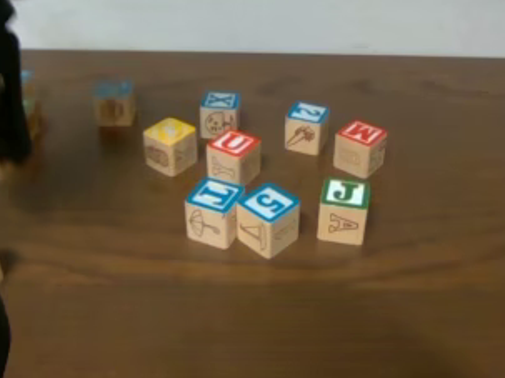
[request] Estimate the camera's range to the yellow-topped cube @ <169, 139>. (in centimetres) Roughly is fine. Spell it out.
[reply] Forty centimetres
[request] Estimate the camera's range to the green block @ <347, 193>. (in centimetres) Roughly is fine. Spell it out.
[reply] Thirty-five centimetres
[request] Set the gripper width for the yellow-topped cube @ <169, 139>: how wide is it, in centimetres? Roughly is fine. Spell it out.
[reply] Four centimetres
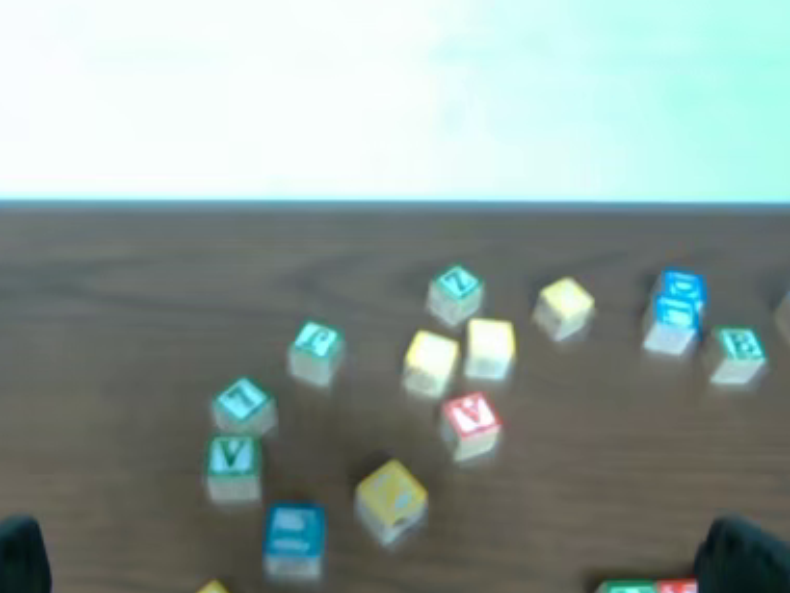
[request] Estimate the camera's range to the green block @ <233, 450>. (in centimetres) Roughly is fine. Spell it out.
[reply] Forty-one centimetres
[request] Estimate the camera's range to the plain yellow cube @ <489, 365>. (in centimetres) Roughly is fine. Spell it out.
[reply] Forty-eight centimetres
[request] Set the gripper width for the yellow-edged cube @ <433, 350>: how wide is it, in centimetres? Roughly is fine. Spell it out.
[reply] Three centimetres
